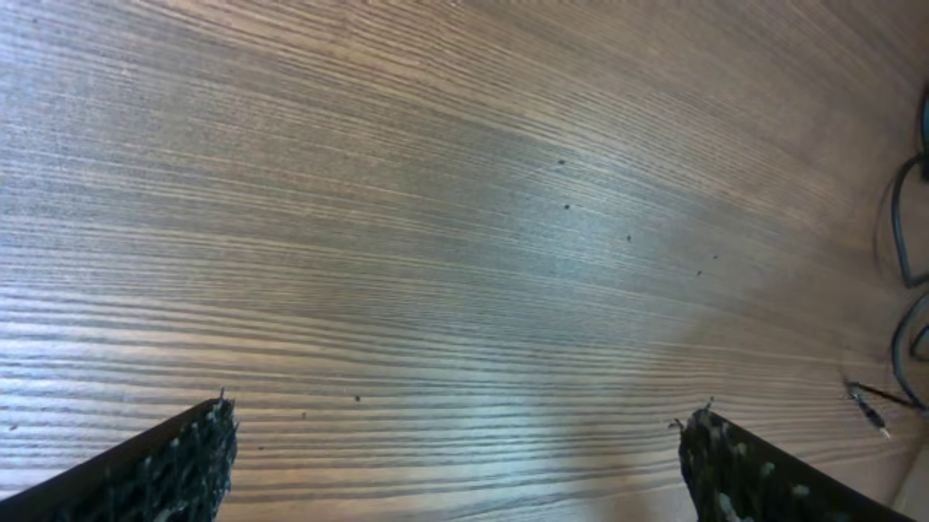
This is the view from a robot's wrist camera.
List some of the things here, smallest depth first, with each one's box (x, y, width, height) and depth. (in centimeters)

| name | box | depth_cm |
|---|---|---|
| black cable | [890, 152, 39, 137] | 52.1 |
| black cable | [891, 293, 38, 122] | 55.4 |

